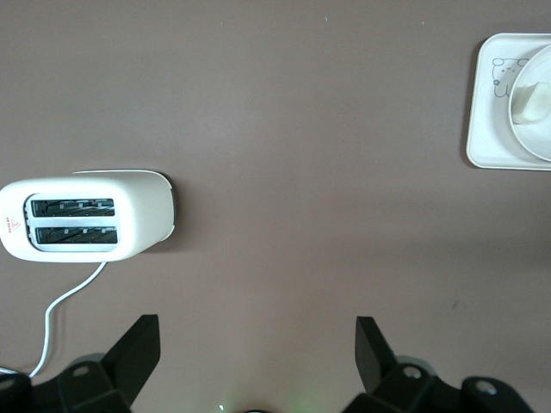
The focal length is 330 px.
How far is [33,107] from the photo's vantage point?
0.63 m

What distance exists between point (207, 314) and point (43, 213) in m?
0.34

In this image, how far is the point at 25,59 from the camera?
614mm

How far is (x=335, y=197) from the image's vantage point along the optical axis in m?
0.62

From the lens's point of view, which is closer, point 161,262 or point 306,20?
point 306,20

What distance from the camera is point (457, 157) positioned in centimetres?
59.5

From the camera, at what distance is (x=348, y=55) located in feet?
1.90

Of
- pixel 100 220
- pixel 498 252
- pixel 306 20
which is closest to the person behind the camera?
pixel 100 220

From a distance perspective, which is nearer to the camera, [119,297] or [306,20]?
[306,20]

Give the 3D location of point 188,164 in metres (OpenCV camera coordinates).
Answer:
(-0.168, -0.086, 0.628)

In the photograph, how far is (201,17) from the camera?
22.97 inches

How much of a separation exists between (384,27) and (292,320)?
56.5 centimetres

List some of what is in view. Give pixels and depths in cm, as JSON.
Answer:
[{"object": "bun", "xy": [532, 101], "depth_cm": 56.2}, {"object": "plate", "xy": [537, 142], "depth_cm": 57.7}]

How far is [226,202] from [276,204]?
0.10 metres

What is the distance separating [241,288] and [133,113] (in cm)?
39.3

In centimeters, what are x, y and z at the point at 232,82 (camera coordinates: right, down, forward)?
(-8.1, -23.0, 59.8)

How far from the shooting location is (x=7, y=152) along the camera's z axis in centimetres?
64.6

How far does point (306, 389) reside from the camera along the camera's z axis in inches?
27.10
